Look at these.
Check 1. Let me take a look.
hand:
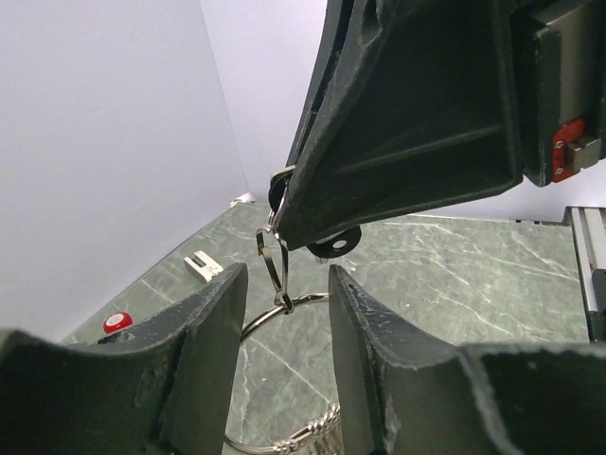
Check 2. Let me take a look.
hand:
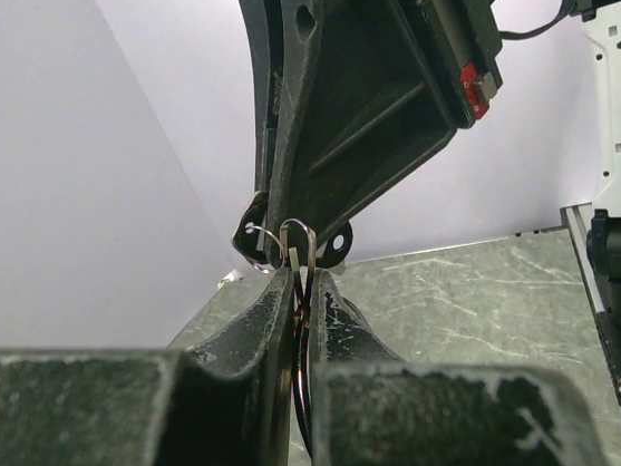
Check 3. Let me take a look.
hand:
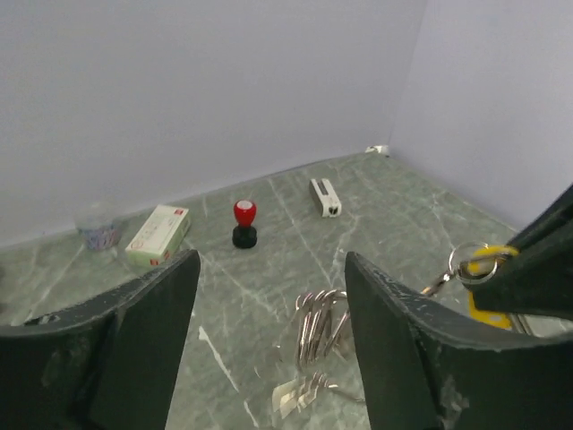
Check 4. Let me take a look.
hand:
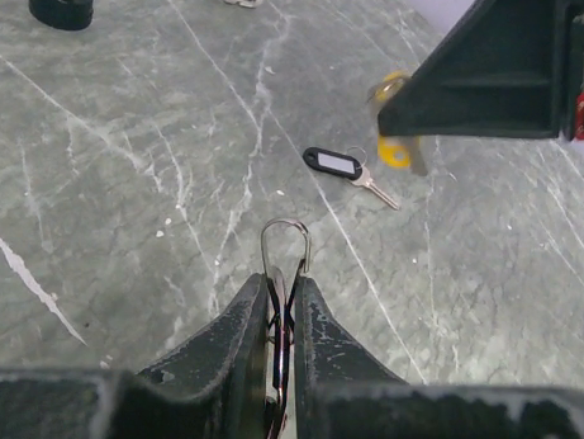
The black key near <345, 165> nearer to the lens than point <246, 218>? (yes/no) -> no
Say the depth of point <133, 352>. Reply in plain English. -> The camera's distance to point <133, 352> comes out to 9.1 in.
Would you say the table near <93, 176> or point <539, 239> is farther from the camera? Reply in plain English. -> Of the table near <93, 176> and point <539, 239>, the one with the larger depth is point <539, 239>.
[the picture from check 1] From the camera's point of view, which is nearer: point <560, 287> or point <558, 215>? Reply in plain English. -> Looking at point <560, 287> and point <558, 215>, what sits nearer the lens is point <560, 287>.
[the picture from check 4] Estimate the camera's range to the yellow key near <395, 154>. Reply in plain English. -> Looking through the camera, the yellow key near <395, 154> is about 9.8 in away.
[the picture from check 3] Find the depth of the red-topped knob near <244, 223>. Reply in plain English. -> The depth of the red-topped knob near <244, 223> is 21.5 in.
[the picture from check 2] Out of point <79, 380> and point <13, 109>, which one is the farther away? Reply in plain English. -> Between point <79, 380> and point <13, 109>, the one lying at greater depth is point <13, 109>.
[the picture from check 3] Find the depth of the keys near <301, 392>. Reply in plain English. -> The camera depth at the keys near <301, 392> is 15.3 in.
